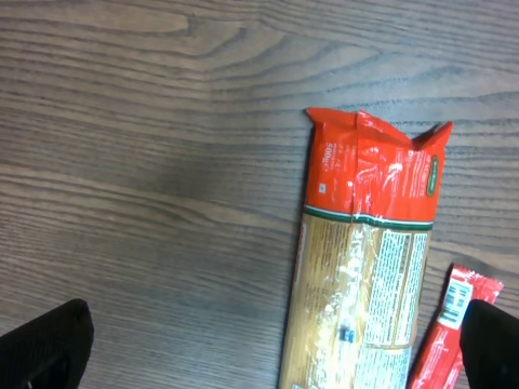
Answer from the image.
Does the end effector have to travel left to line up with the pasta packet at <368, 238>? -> No.
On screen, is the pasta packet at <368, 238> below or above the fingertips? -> The pasta packet at <368, 238> appears above the fingertips in the image.
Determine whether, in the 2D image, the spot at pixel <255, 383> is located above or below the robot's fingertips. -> The spot at pixel <255, 383> appears below the robot's fingertips in the 2D image.
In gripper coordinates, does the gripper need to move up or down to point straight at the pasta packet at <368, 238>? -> The gripper should go down.
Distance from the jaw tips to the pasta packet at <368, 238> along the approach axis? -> Looks like 107 mm.
